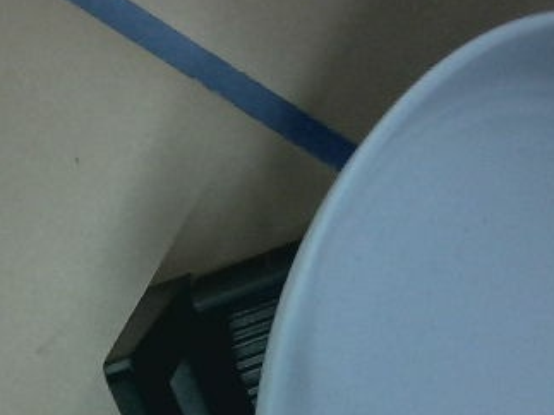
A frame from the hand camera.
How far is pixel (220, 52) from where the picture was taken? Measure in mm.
250 millimeters

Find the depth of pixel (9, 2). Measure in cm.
24.6 centimeters

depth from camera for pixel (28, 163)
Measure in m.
0.253 meters

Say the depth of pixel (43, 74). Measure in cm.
24.9 centimeters

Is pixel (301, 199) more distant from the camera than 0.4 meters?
no

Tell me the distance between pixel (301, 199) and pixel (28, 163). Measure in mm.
89 millimeters

